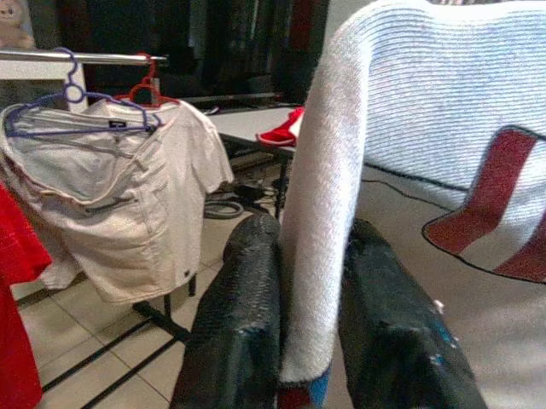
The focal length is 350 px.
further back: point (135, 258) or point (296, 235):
point (135, 258)
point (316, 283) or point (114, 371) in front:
point (316, 283)
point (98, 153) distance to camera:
79.7 cm
